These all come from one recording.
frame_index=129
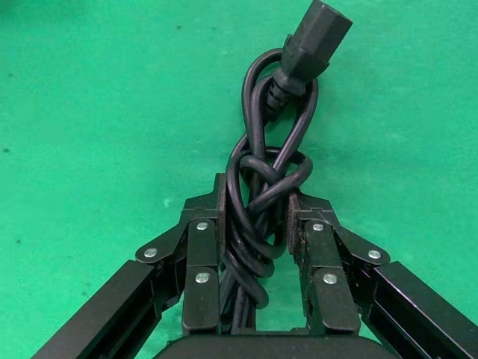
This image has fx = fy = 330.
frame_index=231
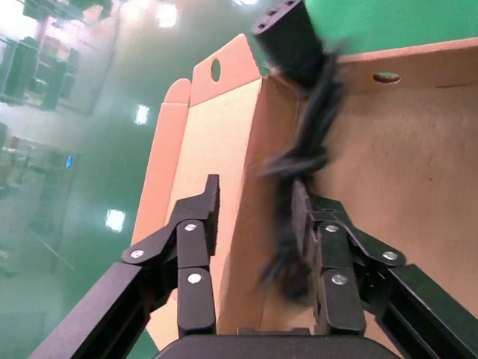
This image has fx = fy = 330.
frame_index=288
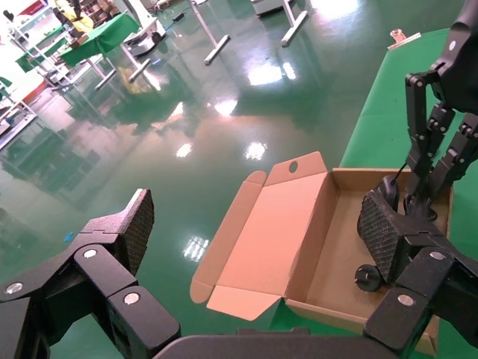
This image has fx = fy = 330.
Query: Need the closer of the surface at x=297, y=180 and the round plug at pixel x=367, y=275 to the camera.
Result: the round plug at pixel x=367, y=275
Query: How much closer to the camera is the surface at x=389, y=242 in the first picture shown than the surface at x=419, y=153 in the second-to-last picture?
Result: 0.053 m
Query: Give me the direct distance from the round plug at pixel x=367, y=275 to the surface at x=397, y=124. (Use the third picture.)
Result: about 0.325 m
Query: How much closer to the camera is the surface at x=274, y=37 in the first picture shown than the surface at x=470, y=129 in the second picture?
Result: 0.039 m
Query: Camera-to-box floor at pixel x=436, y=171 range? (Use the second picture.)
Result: about 0.214 m
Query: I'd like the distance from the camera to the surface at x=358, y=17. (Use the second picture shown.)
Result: about 0.290 m
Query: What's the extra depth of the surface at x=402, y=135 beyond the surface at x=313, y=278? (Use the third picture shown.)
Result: about 0.109 m
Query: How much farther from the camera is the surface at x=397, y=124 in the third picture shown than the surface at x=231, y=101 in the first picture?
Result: 0.449 m
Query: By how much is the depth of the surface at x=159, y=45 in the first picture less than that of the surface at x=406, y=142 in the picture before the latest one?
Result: 0.058 m
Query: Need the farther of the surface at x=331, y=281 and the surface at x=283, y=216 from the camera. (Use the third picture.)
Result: the surface at x=283, y=216
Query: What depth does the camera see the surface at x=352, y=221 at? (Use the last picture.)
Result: about 0.515 m
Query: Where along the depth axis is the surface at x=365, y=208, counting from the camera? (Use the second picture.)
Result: about 0.239 m
